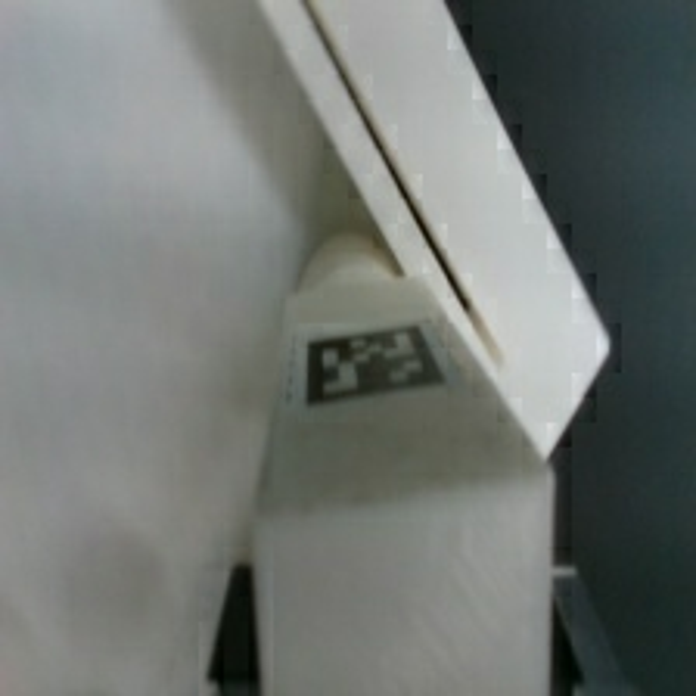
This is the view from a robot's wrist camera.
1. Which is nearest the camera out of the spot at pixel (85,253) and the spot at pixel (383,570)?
the spot at pixel (383,570)
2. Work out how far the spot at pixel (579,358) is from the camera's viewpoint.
0.13 meters
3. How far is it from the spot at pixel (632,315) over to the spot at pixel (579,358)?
0.04 meters
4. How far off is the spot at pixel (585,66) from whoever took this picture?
0.14 meters
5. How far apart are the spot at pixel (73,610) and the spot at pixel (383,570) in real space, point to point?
0.13 meters
